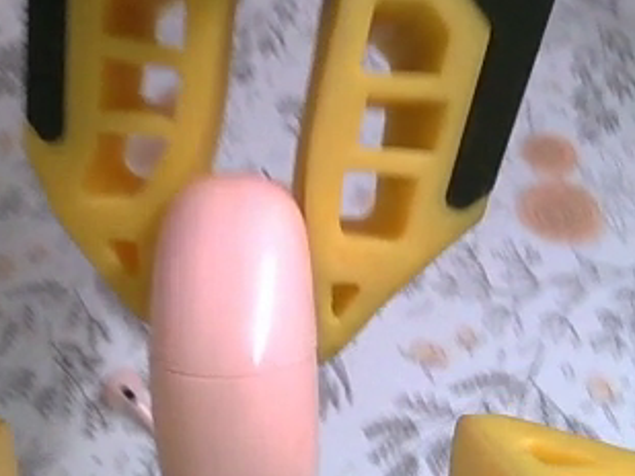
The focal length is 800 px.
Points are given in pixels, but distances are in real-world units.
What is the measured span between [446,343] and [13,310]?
19.3 centimetres

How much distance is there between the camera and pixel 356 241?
11.5 cm

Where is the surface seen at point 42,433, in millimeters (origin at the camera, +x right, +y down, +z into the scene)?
(-111, 79, 319)

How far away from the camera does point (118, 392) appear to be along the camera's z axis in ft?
1.08

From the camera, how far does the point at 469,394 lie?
1.107 ft

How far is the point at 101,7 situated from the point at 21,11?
0.47 m

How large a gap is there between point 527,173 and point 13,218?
0.857ft

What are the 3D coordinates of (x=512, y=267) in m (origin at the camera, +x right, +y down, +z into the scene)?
(0.087, 0.013, 0.379)

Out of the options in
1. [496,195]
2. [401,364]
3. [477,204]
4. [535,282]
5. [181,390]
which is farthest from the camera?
[496,195]

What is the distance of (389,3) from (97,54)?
0.125 feet

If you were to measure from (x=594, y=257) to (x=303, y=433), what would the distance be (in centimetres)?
31.4

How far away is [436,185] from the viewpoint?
0.11 metres

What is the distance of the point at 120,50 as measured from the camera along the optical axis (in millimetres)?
101

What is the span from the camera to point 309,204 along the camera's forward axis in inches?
4.41

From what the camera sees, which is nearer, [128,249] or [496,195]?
[128,249]

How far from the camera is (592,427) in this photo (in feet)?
1.08

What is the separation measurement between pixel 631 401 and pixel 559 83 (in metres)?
0.20

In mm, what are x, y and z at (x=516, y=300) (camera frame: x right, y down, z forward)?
(86, 26, 367)

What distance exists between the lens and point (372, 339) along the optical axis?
0.35 m

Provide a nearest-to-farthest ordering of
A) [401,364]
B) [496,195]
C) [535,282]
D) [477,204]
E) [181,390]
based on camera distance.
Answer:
[181,390]
[477,204]
[401,364]
[535,282]
[496,195]

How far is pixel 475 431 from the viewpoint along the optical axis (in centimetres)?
8.8

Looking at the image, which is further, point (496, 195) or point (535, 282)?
point (496, 195)

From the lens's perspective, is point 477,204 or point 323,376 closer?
point 477,204
